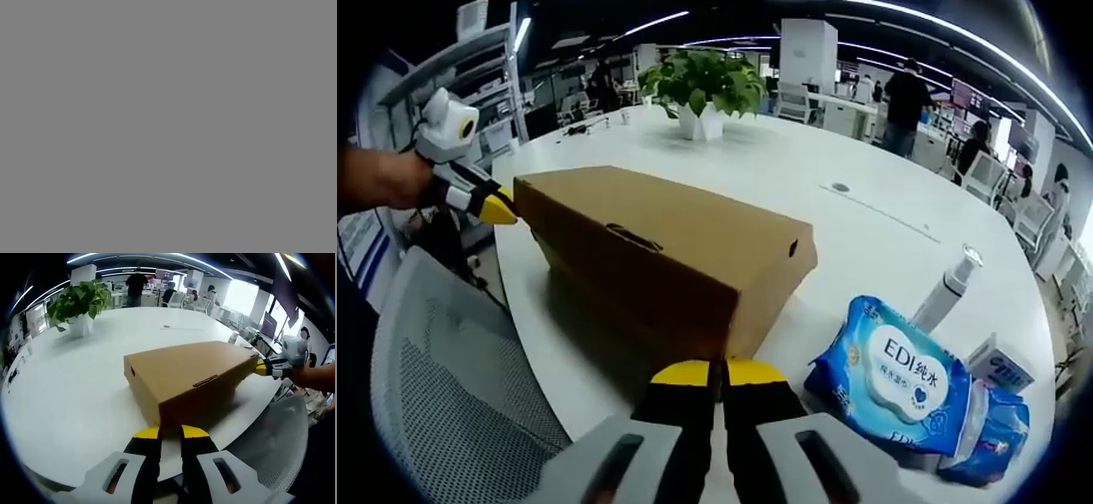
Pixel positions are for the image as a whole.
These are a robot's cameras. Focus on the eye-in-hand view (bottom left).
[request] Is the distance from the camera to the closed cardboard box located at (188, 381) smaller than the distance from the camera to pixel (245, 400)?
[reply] Yes.
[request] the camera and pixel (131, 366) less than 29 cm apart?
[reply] Yes.
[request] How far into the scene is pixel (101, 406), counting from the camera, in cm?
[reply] 21.1 cm.
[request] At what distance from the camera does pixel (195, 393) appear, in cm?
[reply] 11.0 cm.
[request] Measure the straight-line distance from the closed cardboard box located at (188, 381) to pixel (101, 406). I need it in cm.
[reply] 21.5 cm.
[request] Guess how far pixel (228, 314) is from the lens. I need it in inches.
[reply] 146.0 in.
